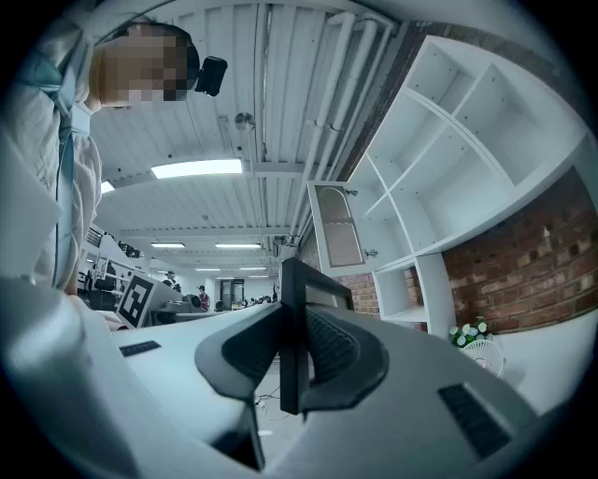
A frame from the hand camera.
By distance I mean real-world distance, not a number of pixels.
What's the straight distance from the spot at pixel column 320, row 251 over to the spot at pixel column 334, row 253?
0.083 m

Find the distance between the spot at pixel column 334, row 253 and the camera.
0.729 m

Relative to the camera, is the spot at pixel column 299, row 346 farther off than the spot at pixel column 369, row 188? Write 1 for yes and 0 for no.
0

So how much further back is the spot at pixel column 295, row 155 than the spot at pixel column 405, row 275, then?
1.055 m

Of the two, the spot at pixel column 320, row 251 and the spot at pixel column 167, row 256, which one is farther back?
the spot at pixel column 167, row 256

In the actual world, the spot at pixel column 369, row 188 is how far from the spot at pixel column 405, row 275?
0.669 m

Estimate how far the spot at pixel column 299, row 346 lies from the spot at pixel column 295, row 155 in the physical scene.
2.060 m

